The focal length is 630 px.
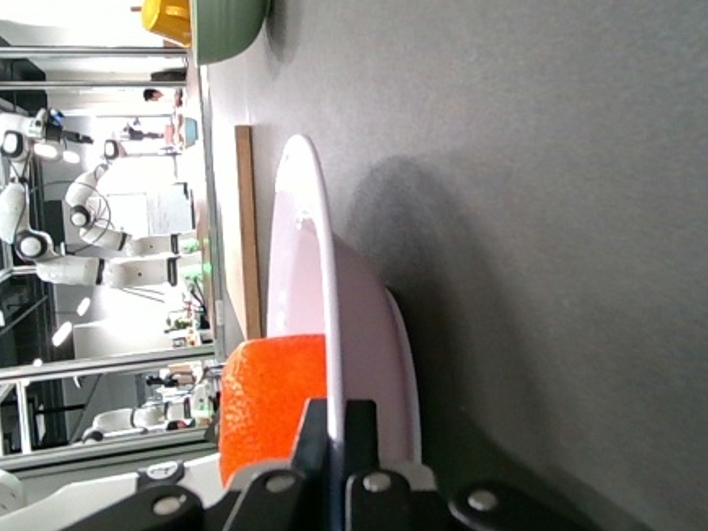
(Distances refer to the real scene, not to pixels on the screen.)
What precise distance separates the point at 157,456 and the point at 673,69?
5.019 feet

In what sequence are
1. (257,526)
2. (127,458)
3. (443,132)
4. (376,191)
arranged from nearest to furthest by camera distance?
(257,526)
(443,132)
(376,191)
(127,458)

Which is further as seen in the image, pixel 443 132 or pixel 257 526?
pixel 443 132

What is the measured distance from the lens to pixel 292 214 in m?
0.267

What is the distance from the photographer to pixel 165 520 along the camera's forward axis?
0.362 ft

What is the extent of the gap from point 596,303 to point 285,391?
109 mm

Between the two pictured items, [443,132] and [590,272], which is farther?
[443,132]

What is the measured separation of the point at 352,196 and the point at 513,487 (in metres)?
0.177

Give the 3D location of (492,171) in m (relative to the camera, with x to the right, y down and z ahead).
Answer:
(0.034, -0.023, 0.151)

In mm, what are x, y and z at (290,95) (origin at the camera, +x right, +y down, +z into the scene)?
(-41, -111, 406)

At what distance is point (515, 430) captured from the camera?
15.3cm

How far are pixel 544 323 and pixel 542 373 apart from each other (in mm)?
11

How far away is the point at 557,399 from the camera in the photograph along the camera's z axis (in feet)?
0.440

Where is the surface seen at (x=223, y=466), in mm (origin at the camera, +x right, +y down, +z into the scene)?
(-41, 62, 202)

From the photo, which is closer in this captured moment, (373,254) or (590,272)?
(590,272)

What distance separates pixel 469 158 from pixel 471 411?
0.069m

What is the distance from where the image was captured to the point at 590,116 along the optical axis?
0.372ft

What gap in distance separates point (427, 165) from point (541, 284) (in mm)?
68

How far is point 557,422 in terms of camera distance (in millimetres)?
135

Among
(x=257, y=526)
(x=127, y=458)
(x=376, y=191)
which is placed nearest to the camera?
(x=257, y=526)

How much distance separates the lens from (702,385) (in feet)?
0.311

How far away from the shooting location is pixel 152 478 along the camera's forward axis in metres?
0.773

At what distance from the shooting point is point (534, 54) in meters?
0.129
